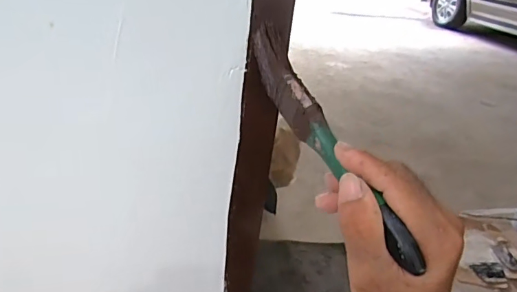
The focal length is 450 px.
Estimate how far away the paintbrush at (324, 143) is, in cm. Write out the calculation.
Edges: (254, 32), (416, 276)
True size across the line of sight ≈ 19.6 cm
Apparent size = √((416 - 254)² + (276 - 32)²) = 293 px
Depth = focal length · true size / apparent size = 450 · 19.6 / 293 = 30.1 cm
